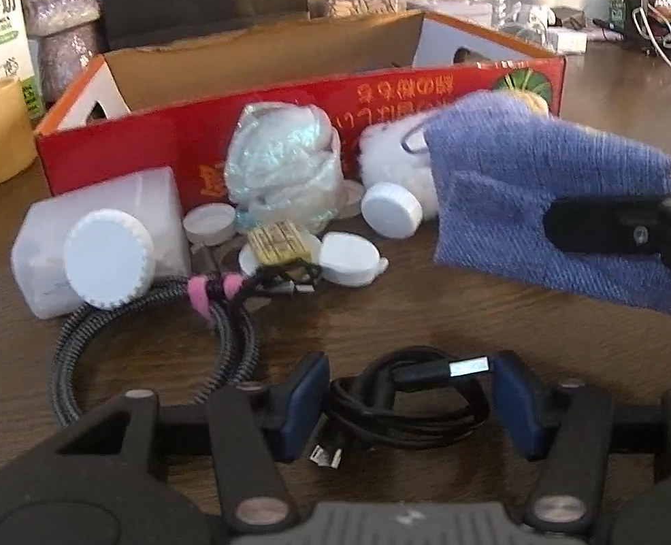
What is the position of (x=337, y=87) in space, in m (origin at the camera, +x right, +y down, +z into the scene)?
(0.000, -0.099, 0.261)

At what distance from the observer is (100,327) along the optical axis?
7.62 inches

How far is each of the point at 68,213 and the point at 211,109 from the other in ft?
0.299

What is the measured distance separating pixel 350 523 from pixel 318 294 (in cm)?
16.8

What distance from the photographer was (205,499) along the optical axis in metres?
0.147

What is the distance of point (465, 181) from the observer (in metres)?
0.176

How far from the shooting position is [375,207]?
0.787 feet

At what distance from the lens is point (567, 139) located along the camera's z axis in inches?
5.76

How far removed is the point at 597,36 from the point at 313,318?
2.494 feet

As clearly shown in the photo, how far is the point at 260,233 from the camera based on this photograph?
22.8 centimetres

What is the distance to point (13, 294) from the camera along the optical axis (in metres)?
0.245

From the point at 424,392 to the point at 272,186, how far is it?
0.379 feet

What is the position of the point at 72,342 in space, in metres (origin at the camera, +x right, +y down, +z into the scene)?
(-0.108, 0.029, 0.186)

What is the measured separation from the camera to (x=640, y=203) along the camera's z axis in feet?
0.416

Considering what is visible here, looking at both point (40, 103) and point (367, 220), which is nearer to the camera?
point (367, 220)

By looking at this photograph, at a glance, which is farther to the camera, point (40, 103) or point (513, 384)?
point (40, 103)

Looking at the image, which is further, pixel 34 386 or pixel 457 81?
pixel 457 81

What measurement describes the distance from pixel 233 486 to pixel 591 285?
139 millimetres

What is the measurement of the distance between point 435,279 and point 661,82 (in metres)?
0.500

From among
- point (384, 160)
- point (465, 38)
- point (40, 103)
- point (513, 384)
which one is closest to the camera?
point (513, 384)

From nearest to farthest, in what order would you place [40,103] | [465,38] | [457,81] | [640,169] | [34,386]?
[640,169]
[34,386]
[457,81]
[465,38]
[40,103]

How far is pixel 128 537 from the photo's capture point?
55mm

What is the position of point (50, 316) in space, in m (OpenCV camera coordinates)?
(-0.141, 0.023, 0.221)
